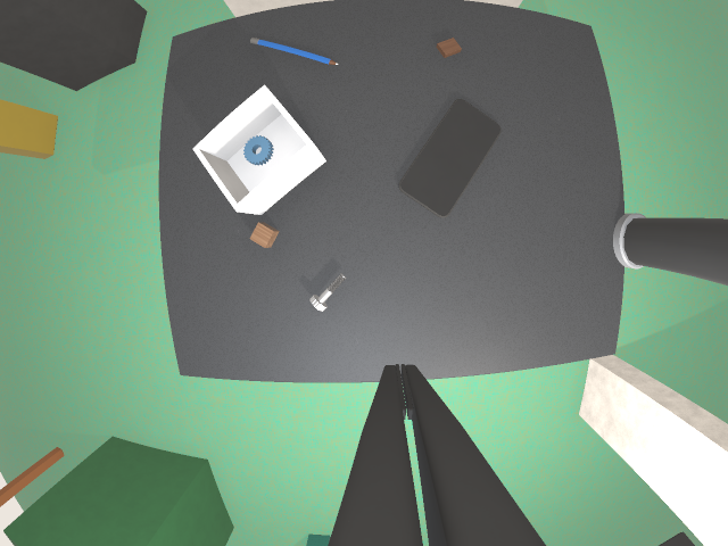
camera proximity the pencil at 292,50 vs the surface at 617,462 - the pencil at 292,50
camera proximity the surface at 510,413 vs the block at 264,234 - the block at 264,234
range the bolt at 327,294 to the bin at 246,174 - 20.0 centimetres
